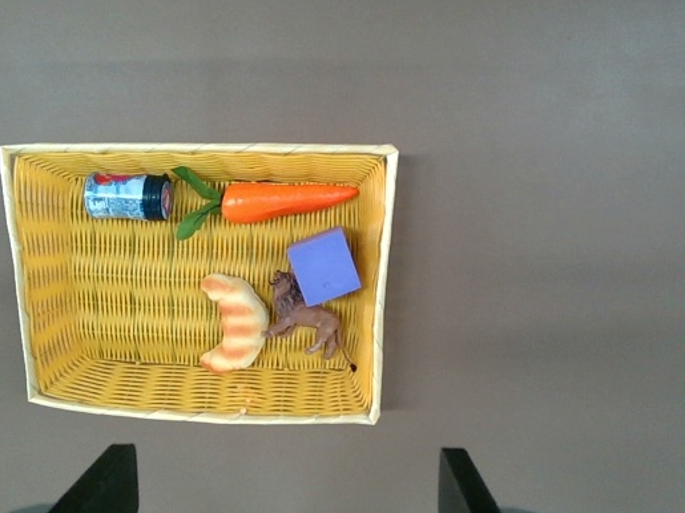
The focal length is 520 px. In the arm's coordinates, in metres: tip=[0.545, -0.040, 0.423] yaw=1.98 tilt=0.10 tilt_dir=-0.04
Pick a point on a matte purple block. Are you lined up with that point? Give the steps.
Matte purple block: pixel (322, 263)
Where the gripper would land: (328, 259)
Gap right in the picture: about -0.006 m
Gap up in the picture: about -0.004 m
Picture right, in the arm's axes = (cos(yaw), sin(yaw)) = (cos(1.98), sin(1.98)) = (-0.398, 0.917)
Picture up, in the arm's axes = (-sin(yaw), cos(yaw)) = (-0.917, -0.398)
Move = gap right * picture right + gap up * picture up = -0.006 * (-0.398, 0.917) + (-0.004) * (-0.917, -0.398) = (0.006, -0.004) m
Target = tip + move = (0.545, -0.040) + (0.006, -0.004) = (0.551, -0.044) m
Length of the move = sqrt(0.006^2 + (-0.004)^2) = 0.007 m
Lined up (within 0.02 m)? 0.007 < 0.02, so yes
